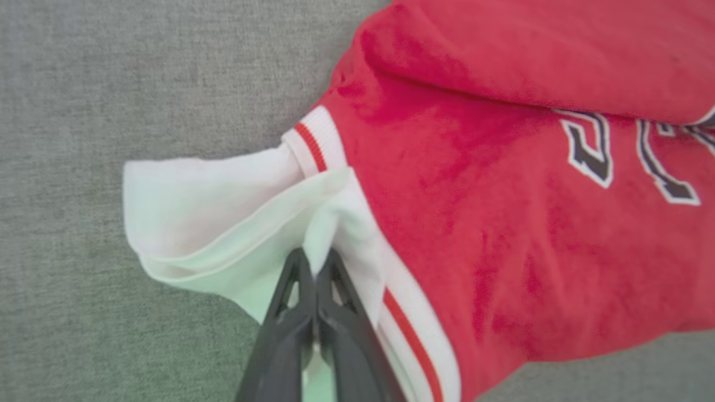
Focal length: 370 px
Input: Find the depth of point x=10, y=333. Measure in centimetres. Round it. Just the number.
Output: 10
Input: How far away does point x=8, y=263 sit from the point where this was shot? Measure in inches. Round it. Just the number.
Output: 4
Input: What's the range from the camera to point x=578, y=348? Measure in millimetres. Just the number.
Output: 140
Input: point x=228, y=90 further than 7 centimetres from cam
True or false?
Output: true
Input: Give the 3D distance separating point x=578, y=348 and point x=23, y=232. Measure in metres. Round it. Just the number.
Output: 0.19
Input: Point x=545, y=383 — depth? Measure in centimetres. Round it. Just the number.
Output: 15
